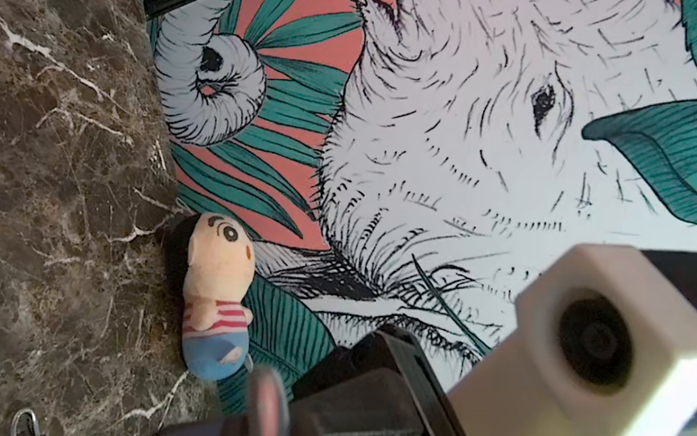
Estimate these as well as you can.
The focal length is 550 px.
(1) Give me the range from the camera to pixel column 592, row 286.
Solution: Roughly 13.9 centimeters.
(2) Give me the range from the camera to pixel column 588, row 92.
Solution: Roughly 70.3 centimeters.
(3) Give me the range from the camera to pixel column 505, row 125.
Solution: Roughly 72.2 centimeters.
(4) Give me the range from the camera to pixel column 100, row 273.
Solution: Roughly 51.6 centimeters.
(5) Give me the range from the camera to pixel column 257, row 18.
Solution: Roughly 78.2 centimeters.
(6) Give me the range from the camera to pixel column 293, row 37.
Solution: Roughly 77.2 centimeters.
